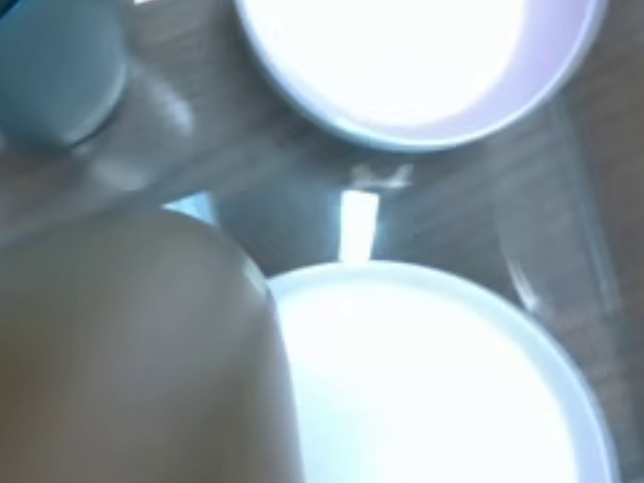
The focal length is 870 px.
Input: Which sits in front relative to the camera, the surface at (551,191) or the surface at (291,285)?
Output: the surface at (291,285)
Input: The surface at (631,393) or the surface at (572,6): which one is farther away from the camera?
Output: the surface at (631,393)
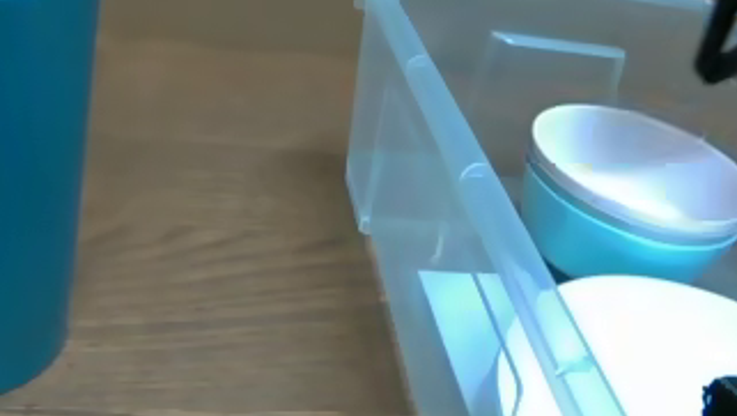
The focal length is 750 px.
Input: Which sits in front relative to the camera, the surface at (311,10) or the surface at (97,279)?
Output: the surface at (97,279)
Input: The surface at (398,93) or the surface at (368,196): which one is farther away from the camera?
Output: the surface at (368,196)
